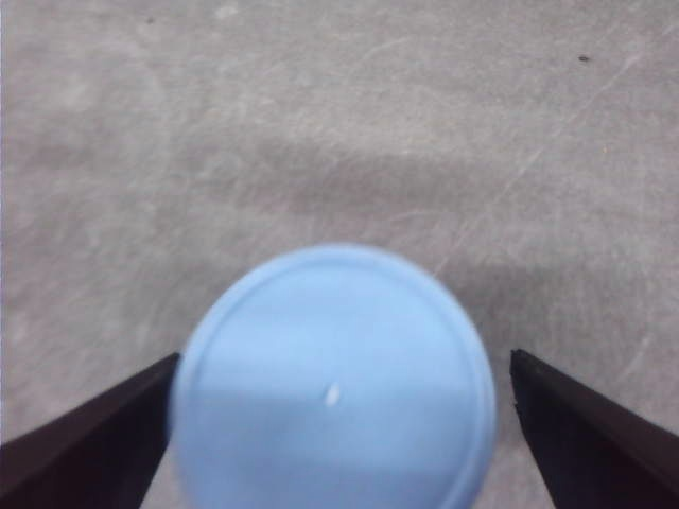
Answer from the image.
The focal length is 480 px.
Question: How far into the scene is the point at 10,256, counting from the camera? A rough figure will do.
Answer: Roughly 0.21 meters

Question: How much is the distance from the point at 195,65 to the point at 403,30? A rough figure will do.
Answer: Roughly 0.11 meters

Question: What distance is the point at 79,90 from the camera at? A rough figure will do.
Answer: Roughly 0.24 meters

